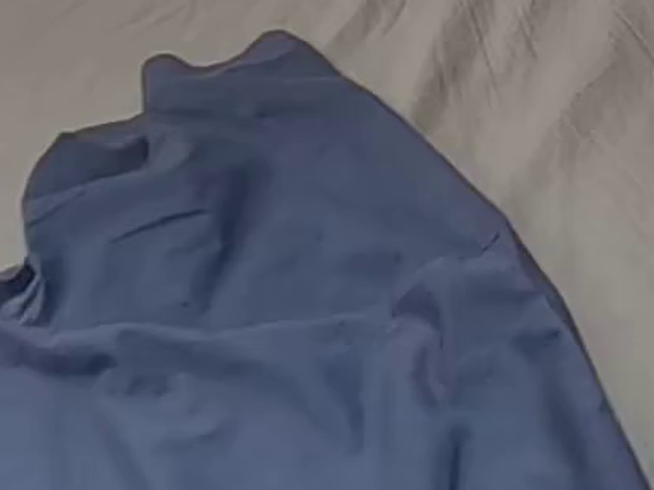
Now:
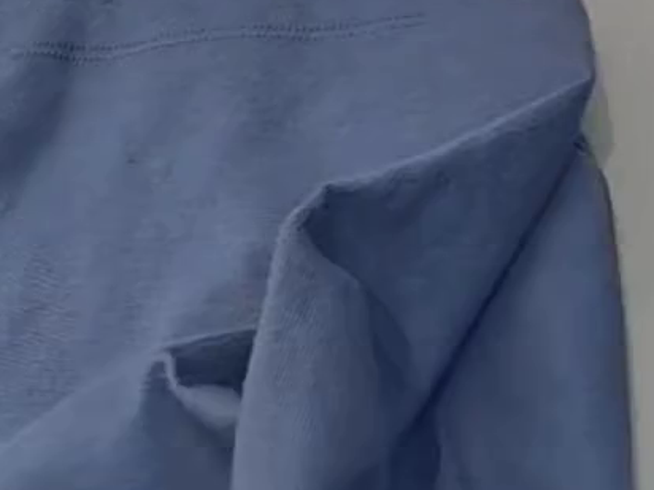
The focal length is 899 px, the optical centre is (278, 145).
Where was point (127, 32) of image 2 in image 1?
out of view
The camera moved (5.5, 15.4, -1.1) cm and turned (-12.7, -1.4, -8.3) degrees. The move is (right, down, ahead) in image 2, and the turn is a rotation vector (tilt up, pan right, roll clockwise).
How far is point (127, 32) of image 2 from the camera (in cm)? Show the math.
Same point in image 1: out of view, so can't triangulate
Estimated depth ≈ 22.6 cm
